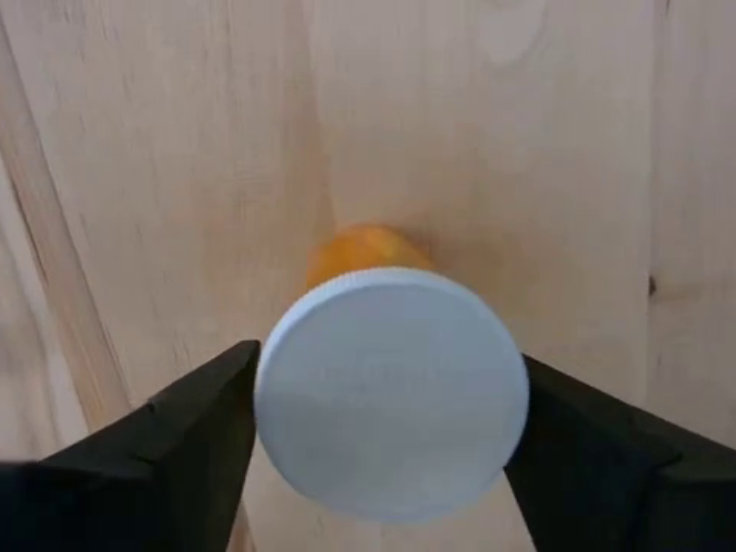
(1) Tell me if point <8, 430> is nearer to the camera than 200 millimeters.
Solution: yes
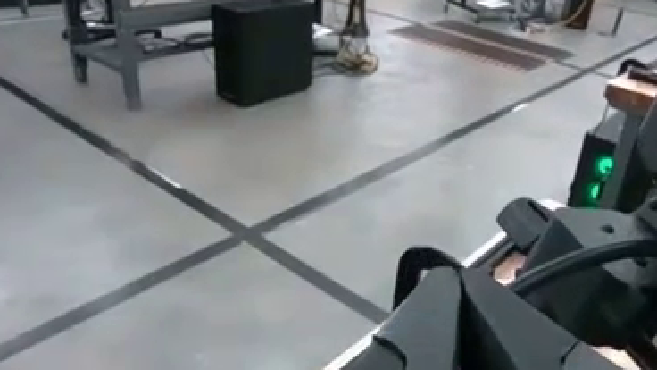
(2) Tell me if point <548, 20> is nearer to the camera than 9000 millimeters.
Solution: yes
